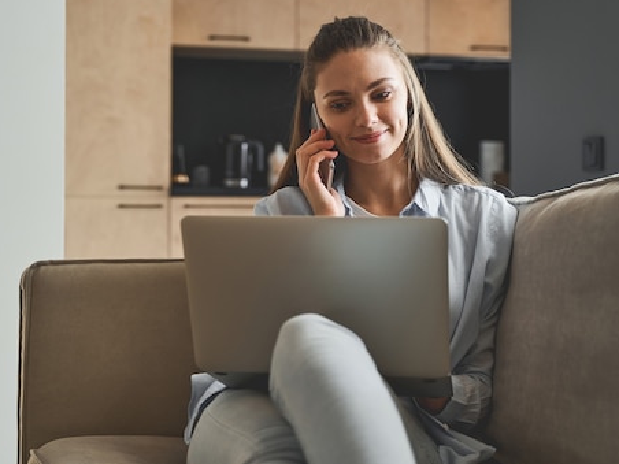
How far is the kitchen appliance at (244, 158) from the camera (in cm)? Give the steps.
Edge pixels: (241, 134), (241, 189)
Actual span ≈ 24.7 cm
Span in the image = 189 - 134 = 55 px
Focal length ≈ 1050 px
Depth = focal length · actual span / span in the image = 1050 · 24.7 / 55 = 471.5 cm
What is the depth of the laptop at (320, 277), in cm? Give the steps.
Edge pixels: (188, 304), (449, 304)
Actual span ≈ 33.1 cm
Span in the image = 449 - 188 = 261 px
Depth = focal length · actual span / span in the image = 1050 · 33.1 / 261 = 133.2 cm
